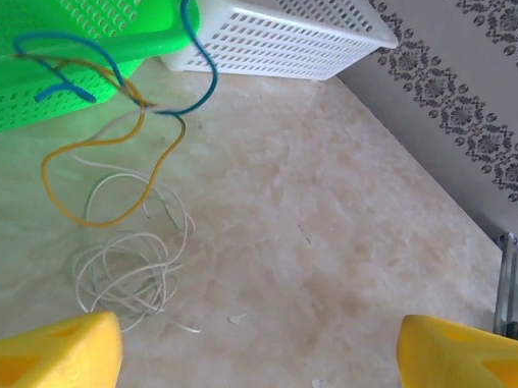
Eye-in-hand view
Query: If someone blew on the green basket seen at [39, 21] from the side facing the middle of the photo, which way would it drift in the image, right or left?
A: right
B: left
Result: B: left
Query: Which side edge, left or right, could the green basket seen at [39, 21] reach with the shorter sideways trip?
A: left
B: right
Result: A: left
